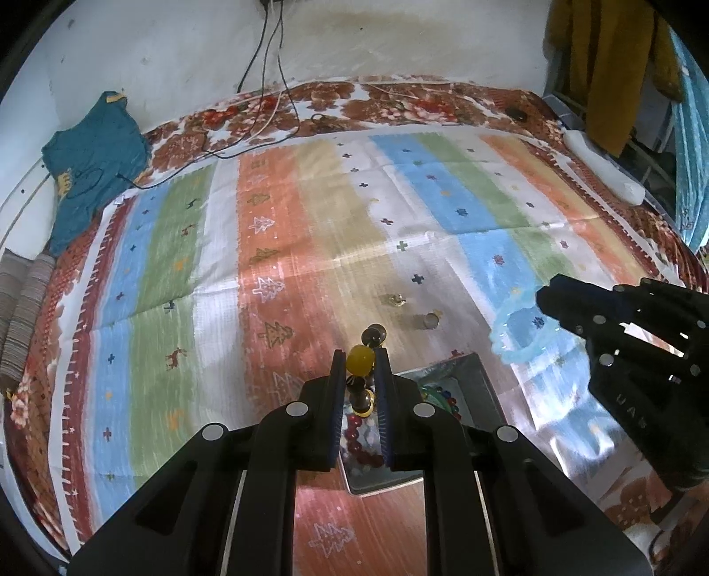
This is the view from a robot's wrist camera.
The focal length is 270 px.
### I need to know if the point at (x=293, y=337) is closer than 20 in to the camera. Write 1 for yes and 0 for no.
1

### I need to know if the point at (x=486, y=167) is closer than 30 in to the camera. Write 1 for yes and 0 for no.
1

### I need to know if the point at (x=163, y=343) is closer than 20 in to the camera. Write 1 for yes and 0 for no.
1

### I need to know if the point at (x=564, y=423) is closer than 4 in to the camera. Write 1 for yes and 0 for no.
0

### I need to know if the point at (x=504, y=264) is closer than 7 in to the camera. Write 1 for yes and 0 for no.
0

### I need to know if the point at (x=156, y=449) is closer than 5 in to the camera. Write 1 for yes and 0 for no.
0

